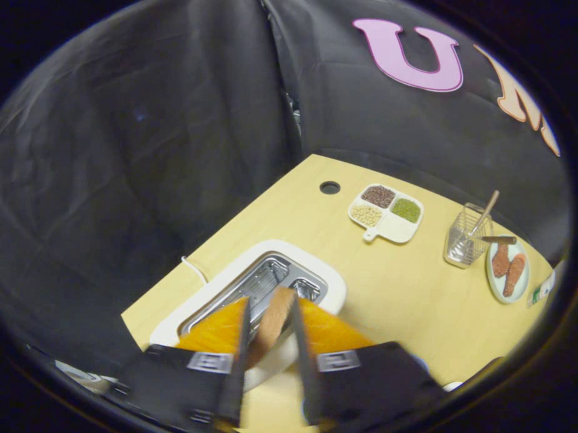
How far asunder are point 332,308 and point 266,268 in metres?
0.092

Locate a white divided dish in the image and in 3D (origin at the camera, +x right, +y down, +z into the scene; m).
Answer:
(386, 214), at (0.222, -0.008, 0.429)

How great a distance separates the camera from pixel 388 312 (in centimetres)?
29.1

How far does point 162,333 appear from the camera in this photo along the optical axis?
0.156 meters

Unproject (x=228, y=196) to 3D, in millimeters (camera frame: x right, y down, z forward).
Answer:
(-223, -86, 729)

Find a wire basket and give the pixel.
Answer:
(467, 242)

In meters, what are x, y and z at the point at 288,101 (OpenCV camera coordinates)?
(0.007, -0.534, 0.709)

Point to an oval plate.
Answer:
(508, 272)

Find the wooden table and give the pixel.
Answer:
(408, 288)

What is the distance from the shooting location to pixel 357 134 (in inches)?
25.71

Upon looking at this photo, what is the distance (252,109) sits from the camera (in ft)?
2.105

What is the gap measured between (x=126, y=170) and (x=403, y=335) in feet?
2.527

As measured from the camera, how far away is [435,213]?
42.4cm

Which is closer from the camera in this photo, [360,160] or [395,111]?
[395,111]

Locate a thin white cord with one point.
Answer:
(195, 268)

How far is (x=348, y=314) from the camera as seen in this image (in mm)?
304

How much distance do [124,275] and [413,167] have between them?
1.061 meters

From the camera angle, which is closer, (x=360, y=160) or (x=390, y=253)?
(x=390, y=253)

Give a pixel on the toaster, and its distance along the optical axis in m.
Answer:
[251, 288], 0.209 m

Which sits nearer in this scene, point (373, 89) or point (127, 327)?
point (127, 327)

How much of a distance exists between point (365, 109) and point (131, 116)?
72.2 centimetres

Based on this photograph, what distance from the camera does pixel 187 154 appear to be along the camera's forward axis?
55.9 cm

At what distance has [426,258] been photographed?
1.139ft
